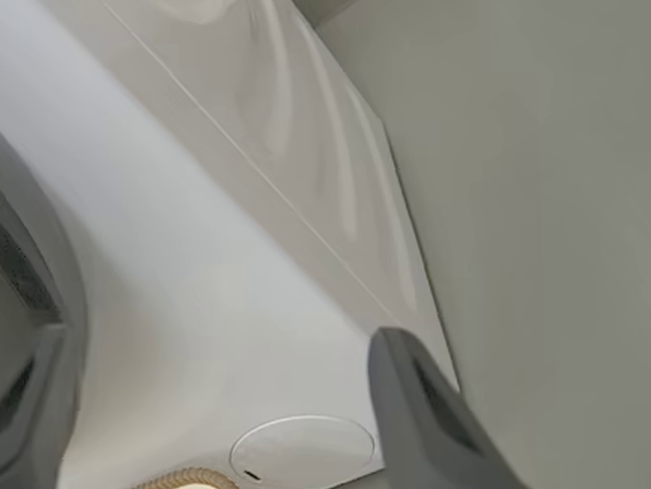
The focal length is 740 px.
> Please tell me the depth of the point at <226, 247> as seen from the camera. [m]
About 0.43 m.
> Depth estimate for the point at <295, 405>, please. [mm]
About 542 mm.
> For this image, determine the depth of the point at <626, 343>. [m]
About 0.61 m.
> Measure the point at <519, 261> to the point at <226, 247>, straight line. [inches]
About 14 in.
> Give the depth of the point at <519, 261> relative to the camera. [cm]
About 71 cm.
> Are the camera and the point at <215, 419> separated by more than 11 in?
Yes.
